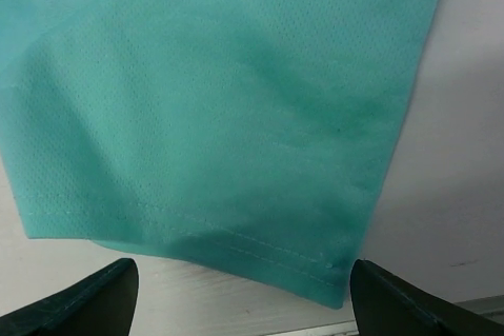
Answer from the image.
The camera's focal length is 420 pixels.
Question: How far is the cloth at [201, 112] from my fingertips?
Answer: about 5.6 centimetres

